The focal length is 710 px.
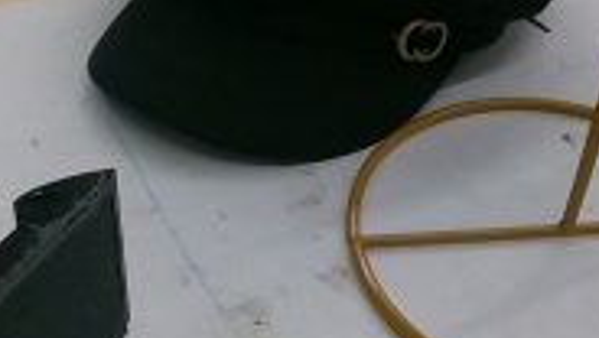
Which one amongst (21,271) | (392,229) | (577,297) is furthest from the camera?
(392,229)

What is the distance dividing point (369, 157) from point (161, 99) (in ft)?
0.31

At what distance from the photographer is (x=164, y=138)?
1.037 ft

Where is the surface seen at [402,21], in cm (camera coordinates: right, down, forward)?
(4.5, -6.4, 30.6)

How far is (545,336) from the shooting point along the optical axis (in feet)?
0.76

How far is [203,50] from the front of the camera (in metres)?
0.32

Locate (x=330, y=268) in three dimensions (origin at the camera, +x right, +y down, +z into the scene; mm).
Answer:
(12, 36, 257)

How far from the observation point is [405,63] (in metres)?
0.32

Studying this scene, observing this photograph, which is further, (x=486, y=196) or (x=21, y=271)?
(x=486, y=196)

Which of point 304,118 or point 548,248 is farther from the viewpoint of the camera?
point 304,118

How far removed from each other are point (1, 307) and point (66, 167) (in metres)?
0.24

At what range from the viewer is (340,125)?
303 mm

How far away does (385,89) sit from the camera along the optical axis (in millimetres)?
312

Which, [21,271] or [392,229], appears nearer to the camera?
[21,271]

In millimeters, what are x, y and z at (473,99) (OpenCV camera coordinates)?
(83, -33, 332)

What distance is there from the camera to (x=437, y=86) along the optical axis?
1.064 ft

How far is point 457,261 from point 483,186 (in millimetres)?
43

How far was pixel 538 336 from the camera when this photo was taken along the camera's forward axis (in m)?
0.23

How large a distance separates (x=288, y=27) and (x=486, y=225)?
0.398 ft

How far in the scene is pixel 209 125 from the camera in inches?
11.78

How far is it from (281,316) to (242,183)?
0.07 m

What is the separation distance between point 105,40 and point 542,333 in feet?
0.77

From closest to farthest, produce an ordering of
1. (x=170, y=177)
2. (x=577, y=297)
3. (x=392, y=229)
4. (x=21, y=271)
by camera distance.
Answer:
(x=21, y=271) < (x=577, y=297) < (x=392, y=229) < (x=170, y=177)
